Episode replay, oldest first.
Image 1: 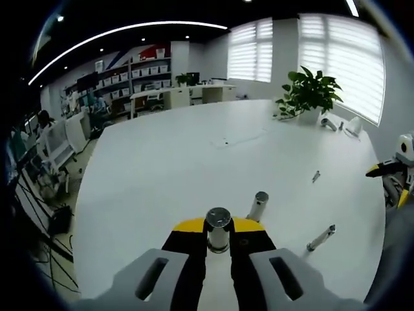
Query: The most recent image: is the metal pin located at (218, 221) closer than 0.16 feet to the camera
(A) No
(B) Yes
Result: A
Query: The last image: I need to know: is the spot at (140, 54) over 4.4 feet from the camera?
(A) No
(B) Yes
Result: B
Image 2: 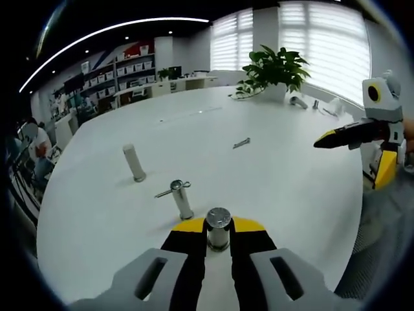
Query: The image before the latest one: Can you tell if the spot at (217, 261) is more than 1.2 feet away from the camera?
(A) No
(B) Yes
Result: A
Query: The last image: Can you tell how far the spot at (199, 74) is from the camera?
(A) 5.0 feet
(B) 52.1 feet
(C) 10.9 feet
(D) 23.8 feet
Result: C
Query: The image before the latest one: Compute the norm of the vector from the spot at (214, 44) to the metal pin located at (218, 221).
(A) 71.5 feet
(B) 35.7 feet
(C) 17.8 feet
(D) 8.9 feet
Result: C
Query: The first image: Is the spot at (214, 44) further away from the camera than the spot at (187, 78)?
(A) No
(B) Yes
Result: B
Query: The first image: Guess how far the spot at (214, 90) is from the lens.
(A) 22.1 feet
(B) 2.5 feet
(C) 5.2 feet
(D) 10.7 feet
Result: D
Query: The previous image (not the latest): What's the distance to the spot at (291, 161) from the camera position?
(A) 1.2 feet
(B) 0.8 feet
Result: A
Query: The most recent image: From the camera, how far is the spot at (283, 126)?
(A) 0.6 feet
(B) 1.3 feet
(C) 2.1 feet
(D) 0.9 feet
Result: B
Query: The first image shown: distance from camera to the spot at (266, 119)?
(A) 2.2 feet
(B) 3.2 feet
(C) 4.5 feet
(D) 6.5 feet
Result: A
